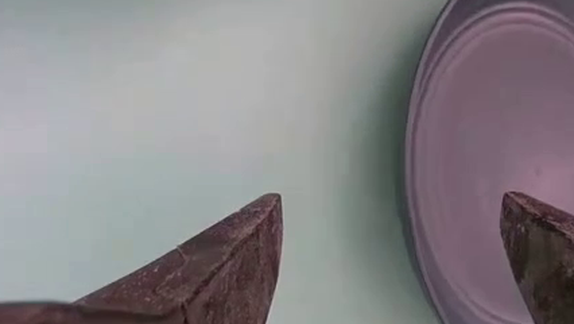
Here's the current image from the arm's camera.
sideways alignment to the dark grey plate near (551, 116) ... 8.8 centimeters to the right.
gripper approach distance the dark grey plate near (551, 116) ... 11.0 centimeters.
